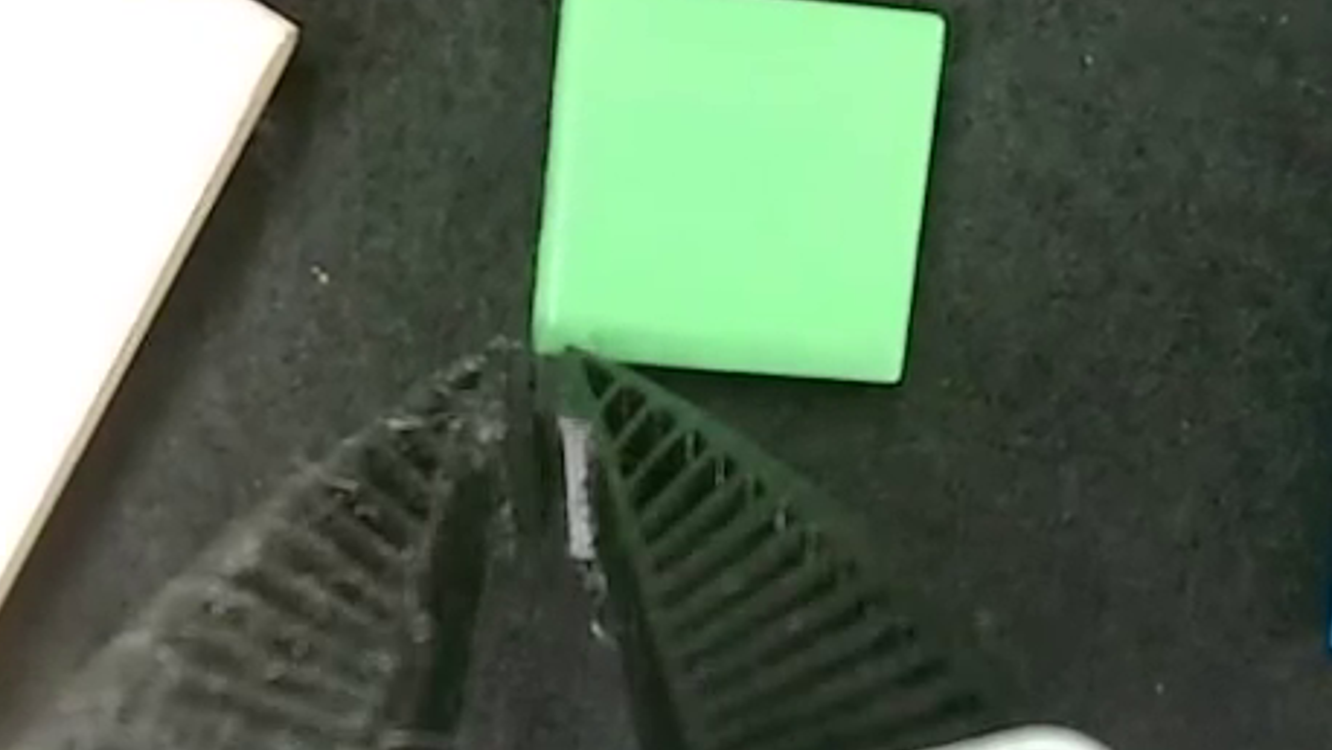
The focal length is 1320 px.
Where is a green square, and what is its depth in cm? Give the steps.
Position in the image: (737, 181)
Endpoints: (547, 162), (926, 200)
Span in the image = √((926 − 547)² + (200 − 162)²) = 381 px
Real span ≈ 3.7 cm
Depth = focal length × real span / span in the image = 1320 × 3.7 / 381 = 12.8 cm
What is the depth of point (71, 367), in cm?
12.7
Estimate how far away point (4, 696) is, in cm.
13.3
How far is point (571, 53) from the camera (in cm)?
12.3
